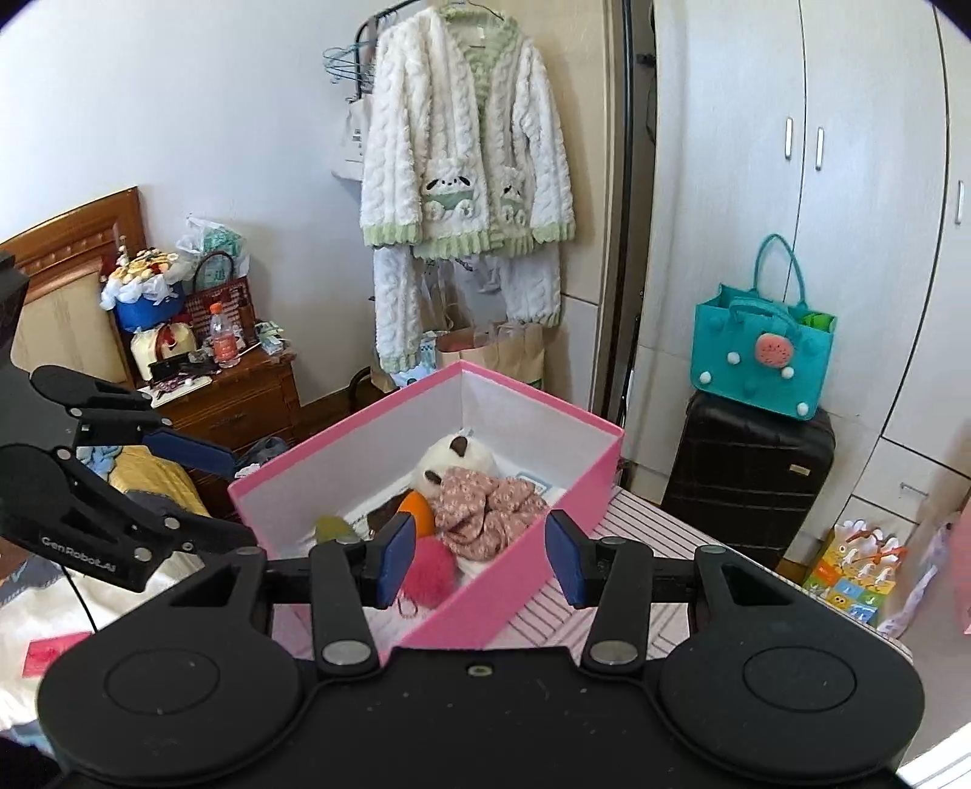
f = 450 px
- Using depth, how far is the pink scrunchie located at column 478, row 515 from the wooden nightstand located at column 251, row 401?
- 96.0 cm.
